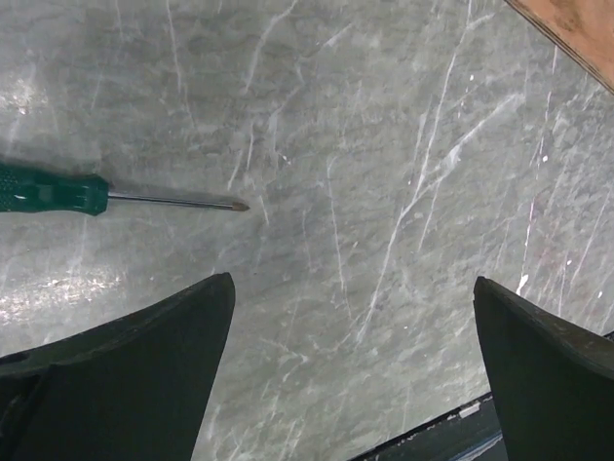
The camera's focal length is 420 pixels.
Moving 0.03 meters along the pointing direction, do the gripper's fingertips undershoot the green-handled screwdriver seen at (1, 187)? Write 1 for yes and 0 for no.

1

Which way in the frame, right or left, does the green-handled screwdriver seen at (1, 187) need to be nudged to align with the gripper?

right

